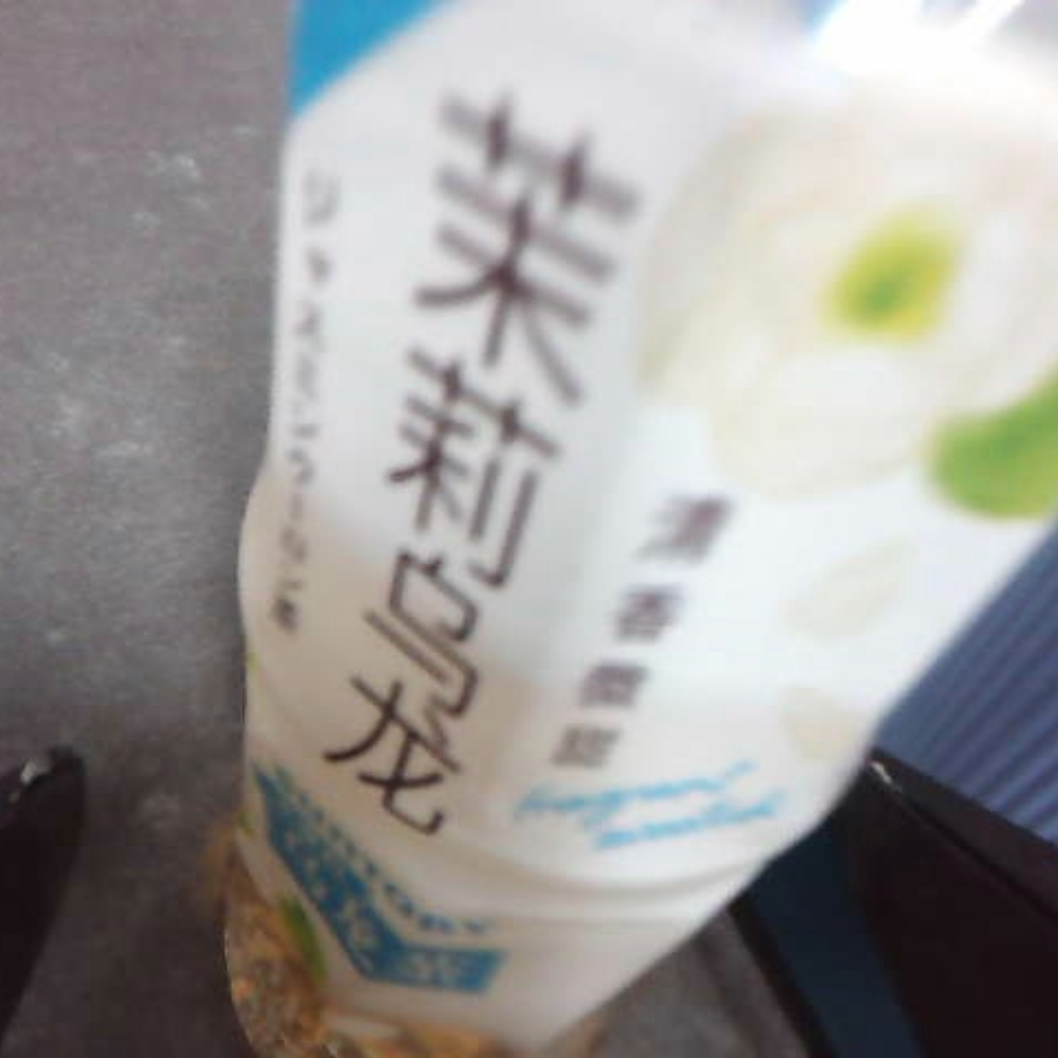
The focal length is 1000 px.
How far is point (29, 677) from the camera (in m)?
0.198
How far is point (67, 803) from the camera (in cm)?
11.8
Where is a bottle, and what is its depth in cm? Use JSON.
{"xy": [620, 554], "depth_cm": 5.7}
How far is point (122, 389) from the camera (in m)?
0.254
